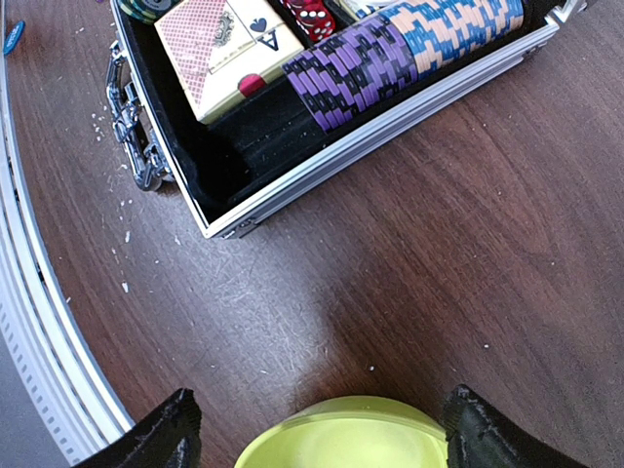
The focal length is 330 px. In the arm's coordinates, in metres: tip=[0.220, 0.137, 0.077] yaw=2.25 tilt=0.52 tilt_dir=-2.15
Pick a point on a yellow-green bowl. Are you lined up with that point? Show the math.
Yellow-green bowl: at (346, 433)
Spot straight below the gripper: (345, 350)
Offset right in the image ≈ 0.002 m
Offset up in the image ≈ -0.047 m
Image right, in the arm's axes = (cos(yaw), sin(yaw)) = (cos(2.25), sin(2.25)) = (-0.628, 0.778)
Image up, in the arm's axes = (-sin(yaw), cos(yaw)) = (-0.778, -0.628)
Move = offset right * image right + offset up * image up = 0.002 * (-0.628, 0.778) + (-0.047) * (-0.778, -0.628) = (0.035, 0.031) m
Goal = tip + move = (0.220, 0.137) + (0.035, 0.031) = (0.255, 0.168) m
Distance to move = sqrt(0.035^2 + 0.031^2) = 0.047 m
Lined up (within 0.02 m)? 0.047 >= 0.02, so no
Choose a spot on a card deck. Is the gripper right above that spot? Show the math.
Card deck: at (219, 50)
Spot straight below the gripper: (345, 350)
Offset right in the image ≈ -0.059 m
Offset up in the image ≈ 0.157 m
Image right, in the arm's axes = (cos(yaw), sin(yaw)) = (cos(2.25), sin(2.25)) = (-0.628, 0.778)
Image up, in the arm's axes = (-sin(yaw), cos(yaw)) = (-0.778, -0.628)
Move = offset right * image right + offset up * image up = -0.059 * (-0.628, 0.778) + 0.157 * (-0.778, -0.628) = (-0.085, -0.144) m
Goal = tip + move = (0.220, 0.137) + (-0.085, -0.144) = (0.135, -0.007) m
Distance to move = sqrt((-0.085)^2 + (-0.144)^2) = 0.167 m
Lined up (within 0.02 m)? 0.167 >= 0.02, so no
